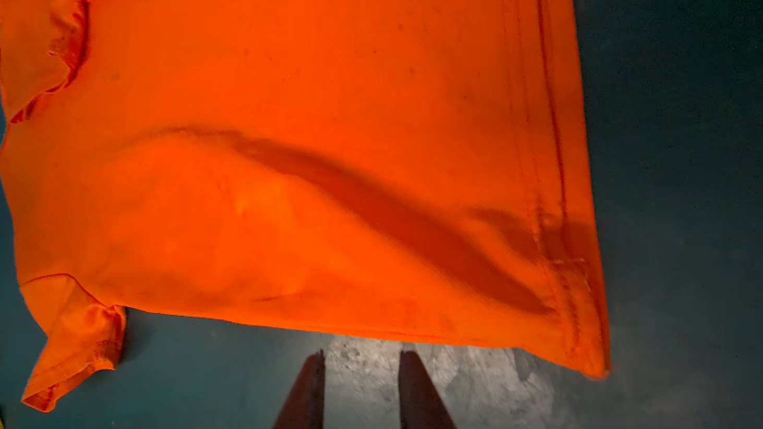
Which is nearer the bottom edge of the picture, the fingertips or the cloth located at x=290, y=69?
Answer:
The fingertips are nearer the bottom of the picture than the cloth located at x=290, y=69.
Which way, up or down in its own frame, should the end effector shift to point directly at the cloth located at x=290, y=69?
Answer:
Move up.
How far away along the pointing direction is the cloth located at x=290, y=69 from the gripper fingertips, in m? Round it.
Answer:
Still 0.16m.
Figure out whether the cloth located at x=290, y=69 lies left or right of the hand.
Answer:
I'd say left.
